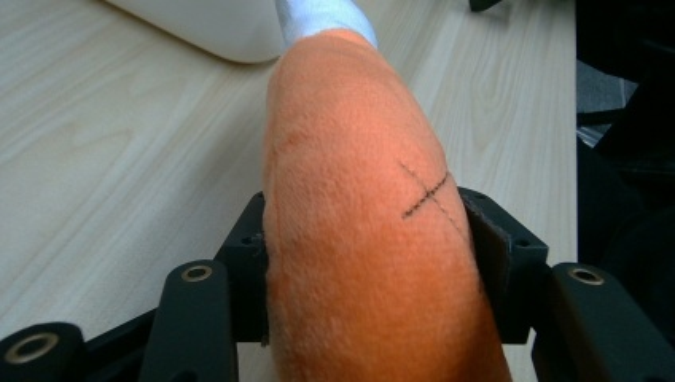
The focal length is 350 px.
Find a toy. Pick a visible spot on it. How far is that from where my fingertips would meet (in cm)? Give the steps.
Where the fingertips would meet: pixel (367, 214), depth ≈ 11.4 cm
Toy: pixel (358, 239), depth ≈ 6.8 cm
Forward = object depth − fingertip depth = 6.8 − 11.4 = -4.6 cm
Right of the fingertips ≈ -0.5 cm
Down from the fingertips ≈ 0.2 cm
Total distance = √(forward² + right² + down²) = √((-4.6)² + (-0.5)² + 0.2²) = 4.6 cm
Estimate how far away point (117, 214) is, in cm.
14.2
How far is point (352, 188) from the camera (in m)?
0.072
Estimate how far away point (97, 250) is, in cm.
13.4
